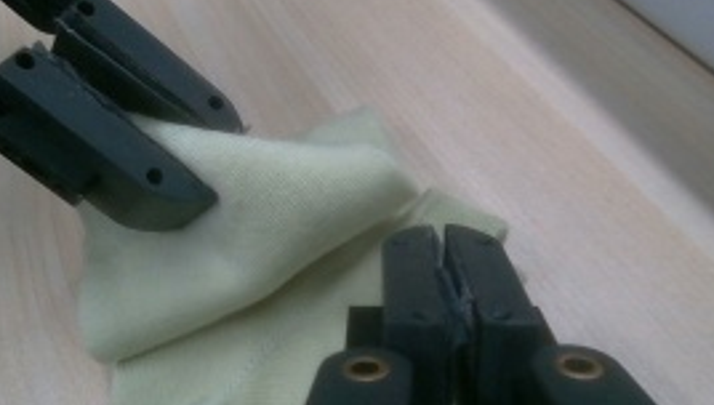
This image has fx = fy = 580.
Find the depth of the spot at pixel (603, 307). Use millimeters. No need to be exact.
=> Looks like 129 mm.
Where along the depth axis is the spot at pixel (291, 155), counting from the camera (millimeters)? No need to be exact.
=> Depth: 110 mm.
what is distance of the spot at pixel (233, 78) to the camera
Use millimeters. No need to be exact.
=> Depth: 199 mm.
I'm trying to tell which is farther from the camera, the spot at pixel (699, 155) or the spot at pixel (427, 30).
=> the spot at pixel (427, 30)
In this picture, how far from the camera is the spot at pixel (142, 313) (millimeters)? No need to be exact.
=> 115 mm from the camera.
